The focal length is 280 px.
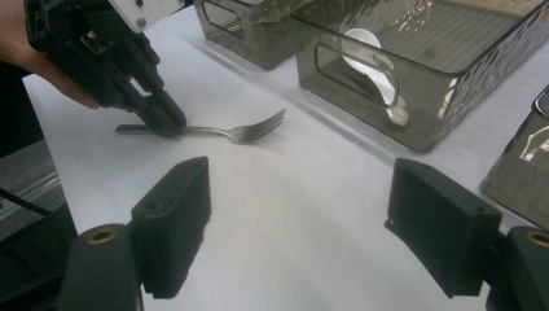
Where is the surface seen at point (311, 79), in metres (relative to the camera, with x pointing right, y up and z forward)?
(0.037, 0.075, 0.280)

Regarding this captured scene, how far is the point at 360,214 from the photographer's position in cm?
20.1

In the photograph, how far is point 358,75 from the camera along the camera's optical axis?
0.800ft

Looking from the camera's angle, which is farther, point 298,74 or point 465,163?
point 298,74

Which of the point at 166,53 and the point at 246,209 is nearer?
the point at 246,209

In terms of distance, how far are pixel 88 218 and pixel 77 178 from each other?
5.5 centimetres

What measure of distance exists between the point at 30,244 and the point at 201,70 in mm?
281

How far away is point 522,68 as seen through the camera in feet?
0.889

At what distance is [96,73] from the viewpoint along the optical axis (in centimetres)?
20.7

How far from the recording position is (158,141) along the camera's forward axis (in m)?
0.281

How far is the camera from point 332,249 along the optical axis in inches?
7.38

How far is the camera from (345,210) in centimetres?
20.4

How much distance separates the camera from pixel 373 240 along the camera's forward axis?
187 millimetres

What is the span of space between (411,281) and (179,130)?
23.2 cm

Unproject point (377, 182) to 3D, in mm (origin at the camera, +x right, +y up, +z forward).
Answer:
(79, -20, 215)

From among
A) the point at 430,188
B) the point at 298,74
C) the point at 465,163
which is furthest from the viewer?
the point at 298,74

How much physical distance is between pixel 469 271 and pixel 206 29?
0.401m

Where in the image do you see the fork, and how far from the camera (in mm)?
[240, 131], 271 mm
